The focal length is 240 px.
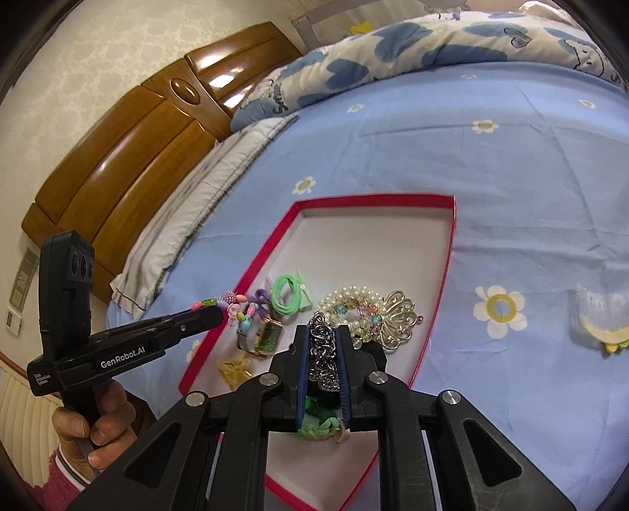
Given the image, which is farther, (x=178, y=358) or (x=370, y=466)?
(x=178, y=358)

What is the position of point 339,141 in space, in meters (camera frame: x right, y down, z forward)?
(0.039, -0.253, 0.429)

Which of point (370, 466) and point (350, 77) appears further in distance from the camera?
point (350, 77)

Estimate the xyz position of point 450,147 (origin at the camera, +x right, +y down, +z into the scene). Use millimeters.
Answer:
(183, -172, 272)

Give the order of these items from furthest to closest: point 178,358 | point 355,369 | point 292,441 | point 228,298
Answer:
point 178,358, point 228,298, point 292,441, point 355,369

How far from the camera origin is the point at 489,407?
0.365ft

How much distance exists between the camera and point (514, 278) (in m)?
0.15

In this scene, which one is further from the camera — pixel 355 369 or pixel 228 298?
pixel 228 298

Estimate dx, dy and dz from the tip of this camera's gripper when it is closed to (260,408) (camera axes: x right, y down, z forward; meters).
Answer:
(-0.018, 0.004, -0.069)

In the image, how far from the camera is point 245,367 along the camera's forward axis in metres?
0.20

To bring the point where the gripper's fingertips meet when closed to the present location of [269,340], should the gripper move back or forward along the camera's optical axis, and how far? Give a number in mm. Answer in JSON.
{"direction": "forward", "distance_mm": 92}

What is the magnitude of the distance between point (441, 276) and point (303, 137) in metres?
0.51

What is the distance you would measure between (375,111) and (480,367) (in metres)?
0.53

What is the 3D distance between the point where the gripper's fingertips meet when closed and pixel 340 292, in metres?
0.09

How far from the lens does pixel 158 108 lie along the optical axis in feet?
2.19

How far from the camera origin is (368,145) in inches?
14.55

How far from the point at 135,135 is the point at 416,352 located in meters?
1.09

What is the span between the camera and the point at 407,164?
295 mm

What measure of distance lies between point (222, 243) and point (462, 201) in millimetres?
385

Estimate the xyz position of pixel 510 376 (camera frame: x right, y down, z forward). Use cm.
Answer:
(13.0, 7.2, 11.5)

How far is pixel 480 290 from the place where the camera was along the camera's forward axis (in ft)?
0.53

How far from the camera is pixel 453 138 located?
0.28m

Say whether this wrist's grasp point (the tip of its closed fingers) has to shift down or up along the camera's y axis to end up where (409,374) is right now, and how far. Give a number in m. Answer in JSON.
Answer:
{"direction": "down", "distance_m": 0.038}

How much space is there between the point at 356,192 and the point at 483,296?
214 millimetres

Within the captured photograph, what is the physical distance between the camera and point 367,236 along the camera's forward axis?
0.26 m

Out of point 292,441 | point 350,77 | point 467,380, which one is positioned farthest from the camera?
point 350,77

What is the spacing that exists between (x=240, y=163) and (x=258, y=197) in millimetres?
228
